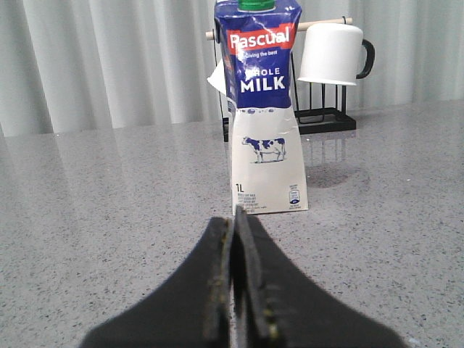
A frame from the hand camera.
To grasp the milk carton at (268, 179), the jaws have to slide right.
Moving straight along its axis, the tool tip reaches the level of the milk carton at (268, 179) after 210 millimeters.
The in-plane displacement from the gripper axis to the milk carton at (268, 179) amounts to 37 millimeters right and 64 millimeters down.
